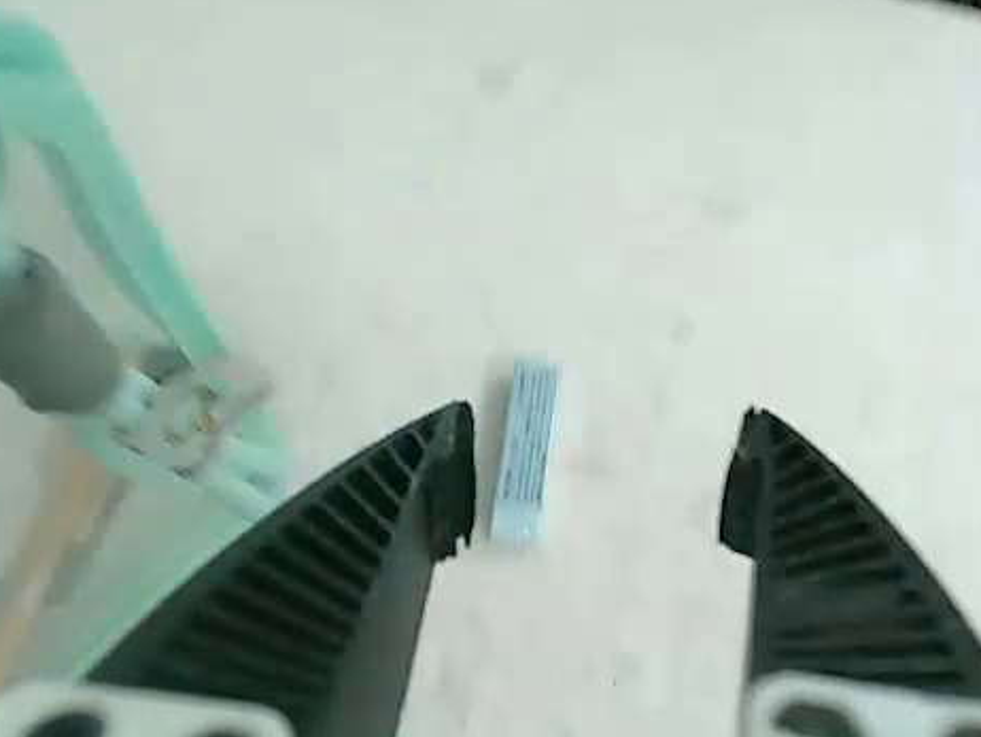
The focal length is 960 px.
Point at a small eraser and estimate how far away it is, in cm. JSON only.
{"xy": [527, 447], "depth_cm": 33.4}
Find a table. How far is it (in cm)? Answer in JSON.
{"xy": [788, 149], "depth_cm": 41.0}
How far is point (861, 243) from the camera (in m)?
0.390
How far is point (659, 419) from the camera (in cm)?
35.0
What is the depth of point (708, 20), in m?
0.439
